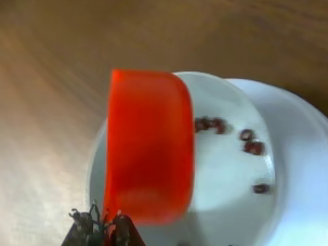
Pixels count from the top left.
The camera sees pixel (190, 45) at a depth of 0.32 m.
Looking at the shiny orange scoop @ (147, 147) and the smooth round white bowl @ (275, 233), what sits nearer the lens is the shiny orange scoop.
For pixel (36, 132) versus pixel (217, 86), closer to the camera is pixel (217, 86).
From where the picture was taken, pixel (89, 47) is about 0.41 m away.
The z-distance from the camera to pixel (211, 83) is 0.20 m.
